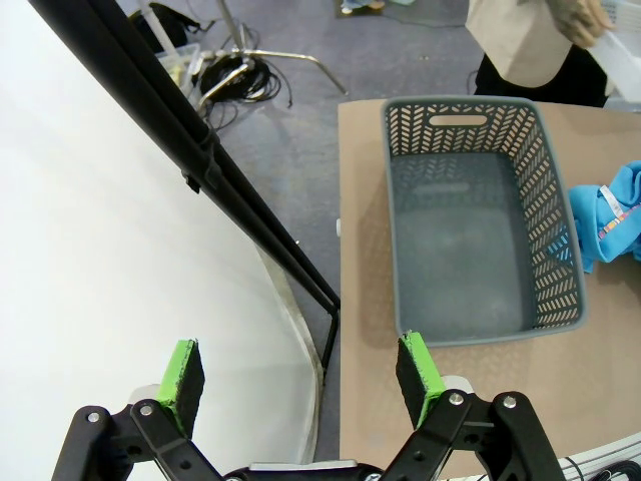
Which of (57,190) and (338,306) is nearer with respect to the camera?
(57,190)

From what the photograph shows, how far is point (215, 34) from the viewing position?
200.3 cm

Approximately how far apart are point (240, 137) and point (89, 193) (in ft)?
4.238

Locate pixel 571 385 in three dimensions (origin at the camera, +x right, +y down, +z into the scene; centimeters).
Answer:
(36.0, 20.4, 40.2)

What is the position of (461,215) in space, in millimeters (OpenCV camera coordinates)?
(206, -38, 501)

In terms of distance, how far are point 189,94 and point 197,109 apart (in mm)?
109

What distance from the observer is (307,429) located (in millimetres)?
1160

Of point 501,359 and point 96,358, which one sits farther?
point 501,359

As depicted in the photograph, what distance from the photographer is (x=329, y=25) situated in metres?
1.866

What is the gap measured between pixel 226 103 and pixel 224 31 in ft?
2.156

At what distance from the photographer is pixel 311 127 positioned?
164.2cm

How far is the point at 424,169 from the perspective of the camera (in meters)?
0.531

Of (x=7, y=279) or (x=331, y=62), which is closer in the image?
(x=7, y=279)

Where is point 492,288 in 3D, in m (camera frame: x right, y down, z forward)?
(0.239, 0.063, 0.463)

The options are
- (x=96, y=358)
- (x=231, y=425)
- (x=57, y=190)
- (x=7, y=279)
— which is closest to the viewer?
(x=7, y=279)

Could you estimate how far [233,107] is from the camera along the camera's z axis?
176.6 centimetres

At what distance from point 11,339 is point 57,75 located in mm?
532

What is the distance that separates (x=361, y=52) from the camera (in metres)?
1.753

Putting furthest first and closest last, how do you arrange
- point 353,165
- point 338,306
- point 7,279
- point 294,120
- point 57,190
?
point 294,120 → point 338,306 → point 353,165 → point 57,190 → point 7,279

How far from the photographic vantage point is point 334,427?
1.236 m

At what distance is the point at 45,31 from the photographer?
488 mm

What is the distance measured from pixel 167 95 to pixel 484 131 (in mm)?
425

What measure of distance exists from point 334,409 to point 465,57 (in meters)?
1.806
